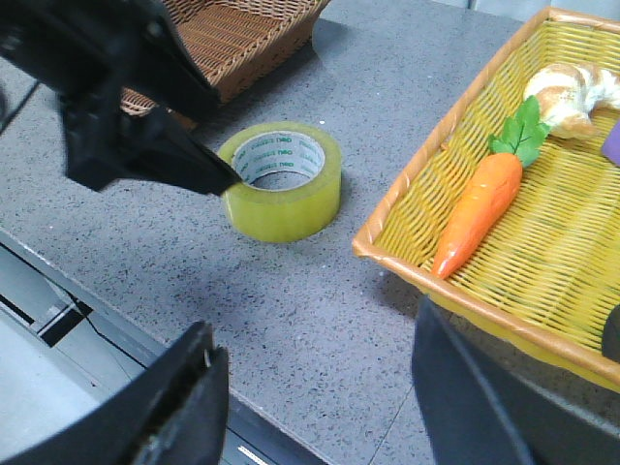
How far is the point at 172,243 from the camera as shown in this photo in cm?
41.7

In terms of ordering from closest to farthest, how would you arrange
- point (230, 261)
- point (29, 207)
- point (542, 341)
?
point (542, 341) → point (230, 261) → point (29, 207)

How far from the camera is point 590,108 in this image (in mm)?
459

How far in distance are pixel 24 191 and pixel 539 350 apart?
1.524 ft

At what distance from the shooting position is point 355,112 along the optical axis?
0.538 meters

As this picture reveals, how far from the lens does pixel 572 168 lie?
446 mm

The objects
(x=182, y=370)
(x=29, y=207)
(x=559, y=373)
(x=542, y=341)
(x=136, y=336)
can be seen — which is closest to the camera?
(x=182, y=370)

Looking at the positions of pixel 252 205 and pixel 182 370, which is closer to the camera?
pixel 182 370

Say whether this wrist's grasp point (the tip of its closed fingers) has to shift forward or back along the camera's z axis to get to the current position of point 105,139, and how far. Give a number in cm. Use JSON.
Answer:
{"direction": "forward", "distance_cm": 10.8}

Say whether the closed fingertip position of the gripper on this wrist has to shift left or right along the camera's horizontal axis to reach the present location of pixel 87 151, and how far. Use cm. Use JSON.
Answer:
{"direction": "left", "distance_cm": 10.3}

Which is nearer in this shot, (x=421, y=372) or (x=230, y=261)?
(x=421, y=372)

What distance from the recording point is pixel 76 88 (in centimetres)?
23.8

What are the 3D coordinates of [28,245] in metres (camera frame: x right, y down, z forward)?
(-0.245, 0.021, 0.423)

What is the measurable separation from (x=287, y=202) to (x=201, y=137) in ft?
0.613

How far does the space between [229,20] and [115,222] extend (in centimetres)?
38.1

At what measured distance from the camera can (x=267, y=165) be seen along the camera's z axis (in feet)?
1.535

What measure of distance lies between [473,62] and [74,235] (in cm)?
49.6

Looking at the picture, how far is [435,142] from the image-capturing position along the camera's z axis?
0.399m

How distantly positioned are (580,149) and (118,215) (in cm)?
44.0

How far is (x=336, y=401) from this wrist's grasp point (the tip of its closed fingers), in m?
0.220

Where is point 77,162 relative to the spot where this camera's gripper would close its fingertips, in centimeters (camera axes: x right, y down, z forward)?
(-10.8, -5.9, 10.4)

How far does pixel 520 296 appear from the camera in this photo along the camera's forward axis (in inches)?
14.11

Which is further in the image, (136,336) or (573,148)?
(573,148)

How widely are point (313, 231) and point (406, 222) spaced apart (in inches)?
3.52

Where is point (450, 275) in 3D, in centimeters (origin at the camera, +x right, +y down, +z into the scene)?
(11.1, 4.2, 36.8)

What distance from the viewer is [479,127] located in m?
0.443

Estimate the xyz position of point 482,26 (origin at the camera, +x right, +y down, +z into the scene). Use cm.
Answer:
(24.2, -26.8, 66.2)
